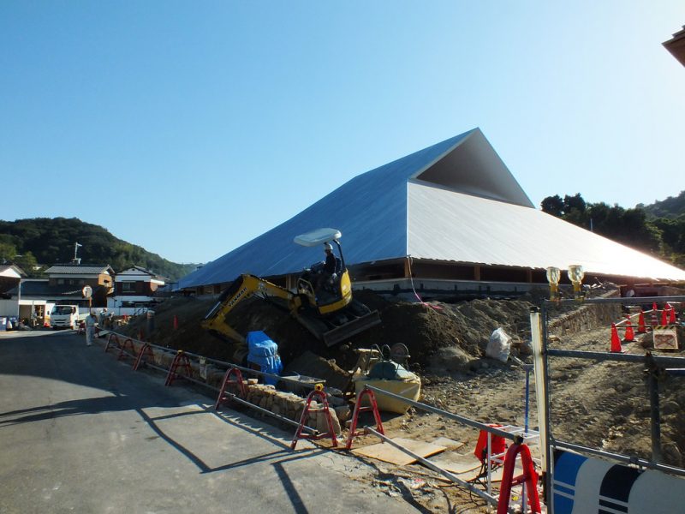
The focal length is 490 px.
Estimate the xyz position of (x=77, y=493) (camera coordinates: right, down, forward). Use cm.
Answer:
(-278, 247, 513)

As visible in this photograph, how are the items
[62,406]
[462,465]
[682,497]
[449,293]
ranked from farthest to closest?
1. [449,293]
2. [62,406]
3. [462,465]
4. [682,497]

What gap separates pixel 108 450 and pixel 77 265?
253ft

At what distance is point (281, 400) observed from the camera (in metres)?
8.52

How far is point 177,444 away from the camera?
6.91 m

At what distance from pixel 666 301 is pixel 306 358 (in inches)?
381

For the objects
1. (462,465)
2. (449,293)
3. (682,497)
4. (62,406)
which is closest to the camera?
(682,497)

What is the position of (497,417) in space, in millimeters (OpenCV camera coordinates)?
(2719, 2809, 8555)

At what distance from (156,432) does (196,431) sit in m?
0.61

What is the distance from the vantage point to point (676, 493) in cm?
311

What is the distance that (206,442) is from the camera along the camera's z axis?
7.02m

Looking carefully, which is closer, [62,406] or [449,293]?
[62,406]

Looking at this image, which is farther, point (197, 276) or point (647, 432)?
point (197, 276)

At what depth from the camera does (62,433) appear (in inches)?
299

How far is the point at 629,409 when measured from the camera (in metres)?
7.25

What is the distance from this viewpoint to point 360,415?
30.8ft

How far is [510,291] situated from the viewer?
20.1 m

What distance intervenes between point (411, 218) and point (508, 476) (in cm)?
1641

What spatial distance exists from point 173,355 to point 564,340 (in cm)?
1082

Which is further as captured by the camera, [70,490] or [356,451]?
[356,451]

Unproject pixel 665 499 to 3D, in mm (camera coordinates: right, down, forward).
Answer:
(2084, 1559, 3152)

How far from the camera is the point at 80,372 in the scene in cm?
1480

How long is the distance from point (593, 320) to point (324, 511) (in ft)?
46.5
